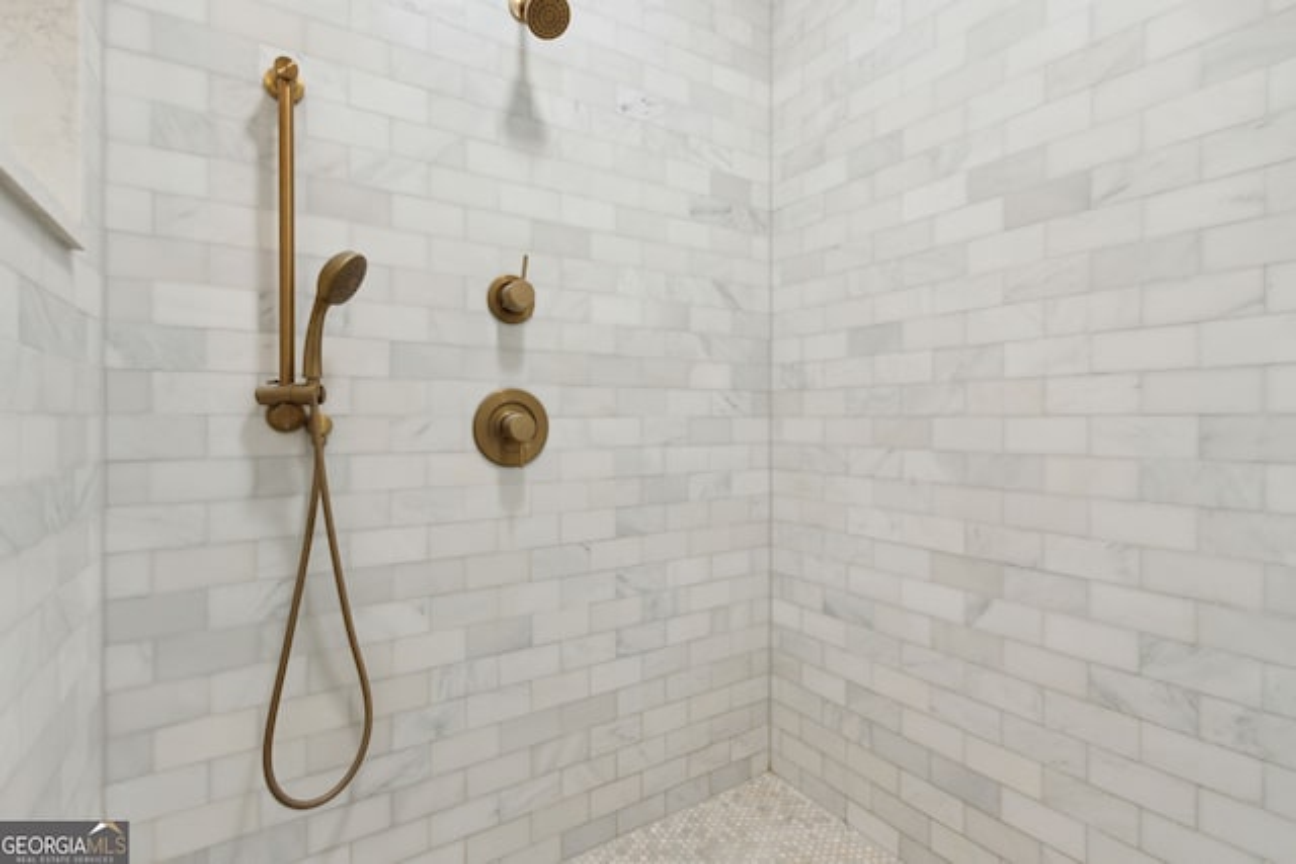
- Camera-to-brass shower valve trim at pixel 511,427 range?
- Its depth is about 1.51 metres.
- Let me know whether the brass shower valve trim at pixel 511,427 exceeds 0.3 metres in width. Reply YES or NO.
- NO.
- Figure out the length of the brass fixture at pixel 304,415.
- It comes to about 1.26 metres.
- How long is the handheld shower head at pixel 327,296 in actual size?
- close to 0.21 metres
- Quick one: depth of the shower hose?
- It's roughly 1.30 metres from the lens.
